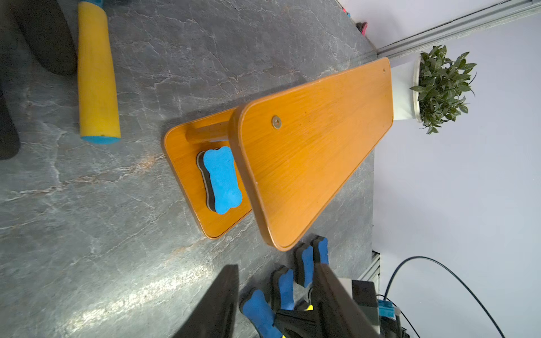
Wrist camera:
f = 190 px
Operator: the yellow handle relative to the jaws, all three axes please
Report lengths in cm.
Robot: 13.8 left, then 7.8 up, then 10.0 forward
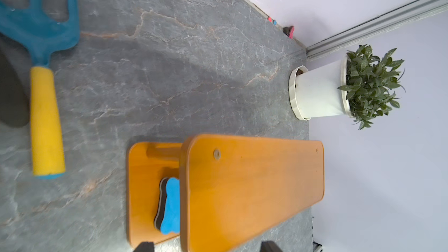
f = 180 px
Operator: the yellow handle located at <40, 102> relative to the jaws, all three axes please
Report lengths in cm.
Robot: 15.7 left, then 4.8 up, then 11.0 forward
